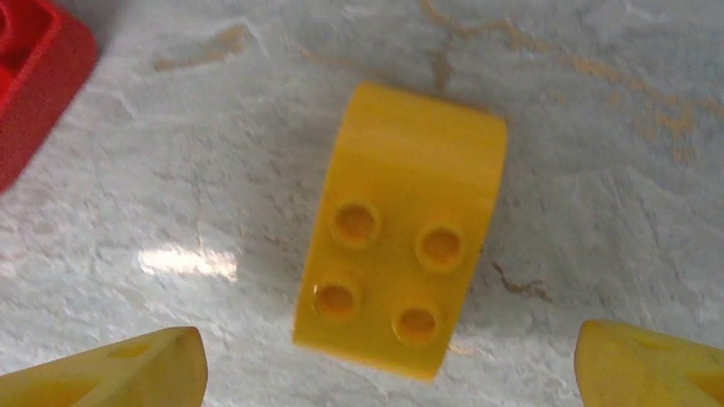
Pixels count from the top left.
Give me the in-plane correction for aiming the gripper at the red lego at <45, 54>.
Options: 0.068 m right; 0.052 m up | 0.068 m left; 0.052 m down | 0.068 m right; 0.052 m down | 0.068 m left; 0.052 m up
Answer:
0.068 m left; 0.052 m up
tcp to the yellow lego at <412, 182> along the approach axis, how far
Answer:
0.008 m
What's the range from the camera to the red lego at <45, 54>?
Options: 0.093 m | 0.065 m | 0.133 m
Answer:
0.093 m
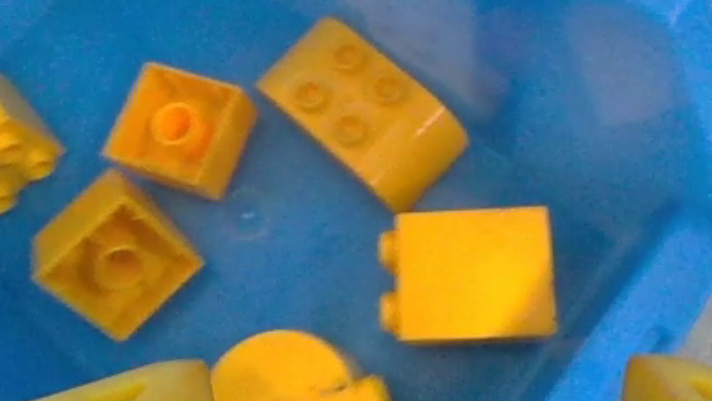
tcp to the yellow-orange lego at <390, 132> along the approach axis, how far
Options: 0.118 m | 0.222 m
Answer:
0.118 m
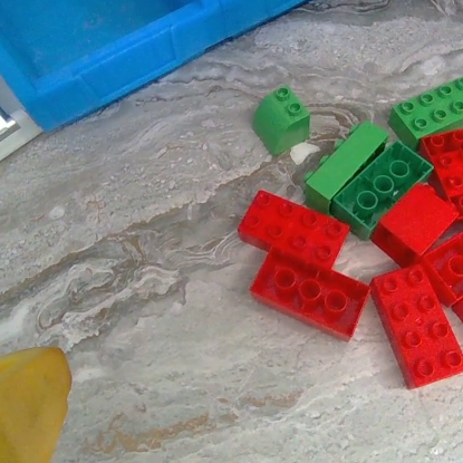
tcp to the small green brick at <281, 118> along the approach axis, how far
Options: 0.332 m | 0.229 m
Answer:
0.229 m
